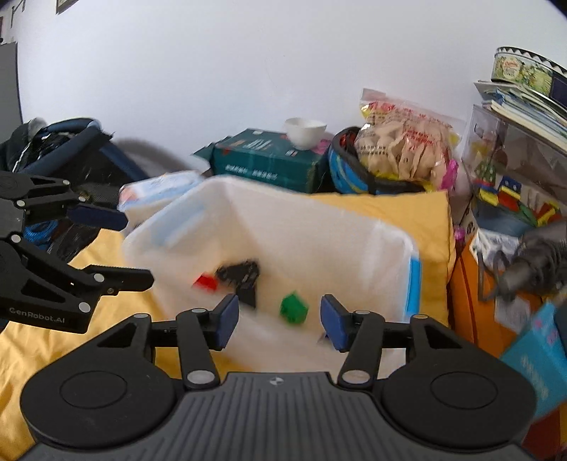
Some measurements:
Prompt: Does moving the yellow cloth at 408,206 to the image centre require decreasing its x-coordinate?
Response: yes

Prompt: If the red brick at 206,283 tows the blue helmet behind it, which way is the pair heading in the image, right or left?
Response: left

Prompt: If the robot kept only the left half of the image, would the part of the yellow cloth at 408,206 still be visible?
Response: no

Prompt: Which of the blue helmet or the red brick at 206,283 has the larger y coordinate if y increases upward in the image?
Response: the blue helmet

